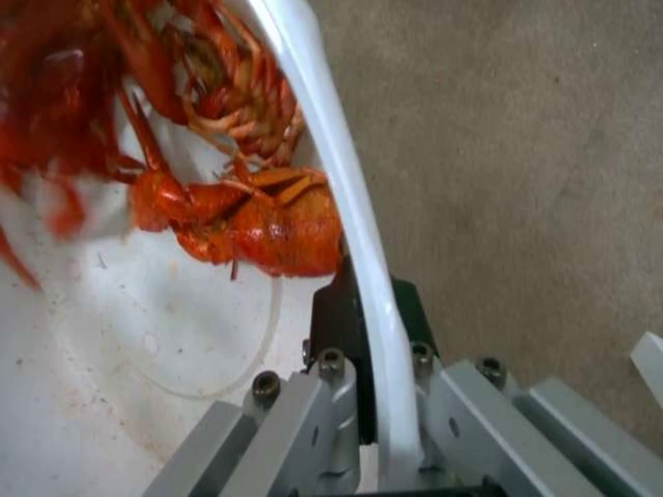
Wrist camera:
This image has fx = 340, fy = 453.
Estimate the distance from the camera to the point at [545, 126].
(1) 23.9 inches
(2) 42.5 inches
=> 1
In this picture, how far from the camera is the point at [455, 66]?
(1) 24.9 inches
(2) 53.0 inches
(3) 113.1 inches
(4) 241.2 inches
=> 1
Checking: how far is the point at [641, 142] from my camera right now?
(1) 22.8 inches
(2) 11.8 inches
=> 1
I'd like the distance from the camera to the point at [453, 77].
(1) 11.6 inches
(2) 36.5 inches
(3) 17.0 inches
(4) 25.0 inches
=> 4
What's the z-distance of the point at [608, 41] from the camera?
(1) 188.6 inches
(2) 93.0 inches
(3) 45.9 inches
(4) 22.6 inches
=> 4
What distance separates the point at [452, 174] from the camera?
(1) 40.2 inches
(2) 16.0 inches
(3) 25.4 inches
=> 3
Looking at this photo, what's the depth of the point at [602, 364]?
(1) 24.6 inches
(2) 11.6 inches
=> 1
